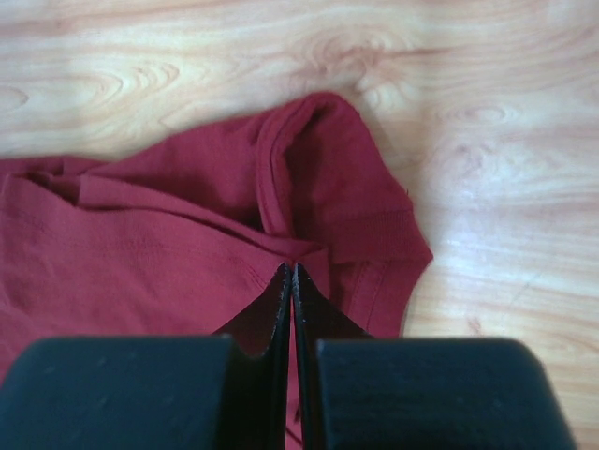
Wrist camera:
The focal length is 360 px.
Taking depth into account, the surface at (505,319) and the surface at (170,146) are 17.0 centimeters apart.
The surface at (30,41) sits 17.9 centimeters from the camera.
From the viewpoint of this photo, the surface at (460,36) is 12.8 centimeters away.
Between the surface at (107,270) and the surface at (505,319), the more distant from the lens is the surface at (107,270).
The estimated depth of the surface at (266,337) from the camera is 7.6 centimeters.
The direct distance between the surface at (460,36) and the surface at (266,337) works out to 12.3 centimeters.
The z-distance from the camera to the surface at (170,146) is 16.8 centimeters.
